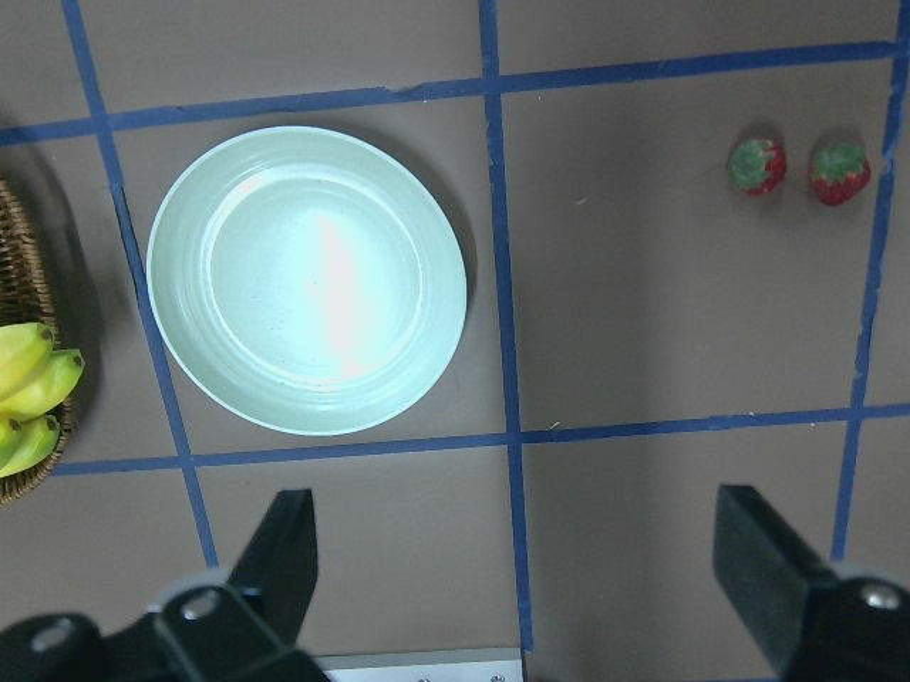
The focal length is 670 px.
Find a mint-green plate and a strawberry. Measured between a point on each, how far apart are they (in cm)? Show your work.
Mint-green plate: at (307, 291), depth ≈ 43.0 cm
Strawberry: at (839, 174), depth ≈ 38.1 cm
Difference across the image ≈ 32.3 cm
Depth difference = 43.0 - 38.1 = 4.9 cm
Total distance = sqrt(difference across the image^2 + depth difference^2) = sqrt(32.3^2 + 4.9^2) = 32.7 cm
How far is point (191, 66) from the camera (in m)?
0.391
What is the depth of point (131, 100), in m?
0.398
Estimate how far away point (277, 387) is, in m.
0.448
